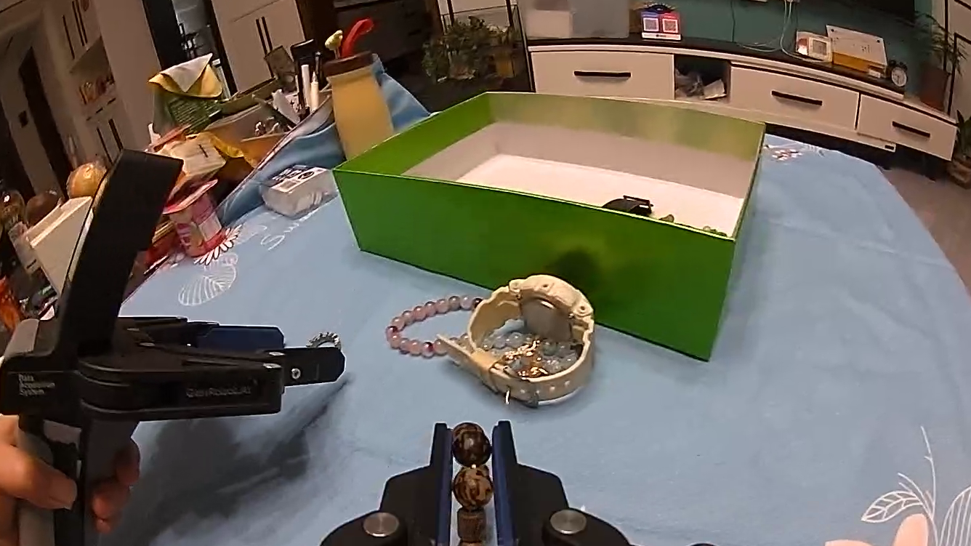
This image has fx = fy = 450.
Let's figure out how wide the white watch seen at [552, 310] is. -> Roughly 6.2 cm.
How much distance separates the camera from the white watch seen at [552, 310]? -> Roughly 21.7 cm.
How far away does the flowered blue cloth seen at [847, 445] sit from the point where this was shot? -> Roughly 15.3 cm.
